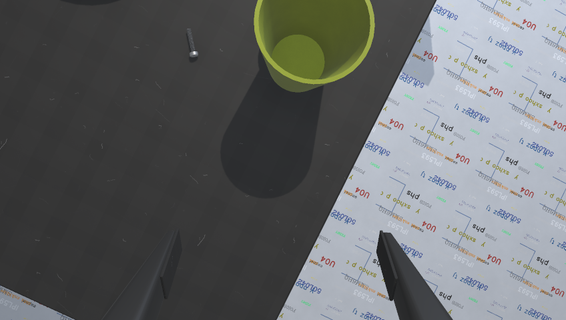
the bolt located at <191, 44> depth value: 36.3 cm
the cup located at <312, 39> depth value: 37.1 cm
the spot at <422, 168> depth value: 112.6 cm
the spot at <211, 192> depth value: 37.1 cm
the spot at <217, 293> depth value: 37.3 cm
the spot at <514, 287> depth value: 114.9 cm
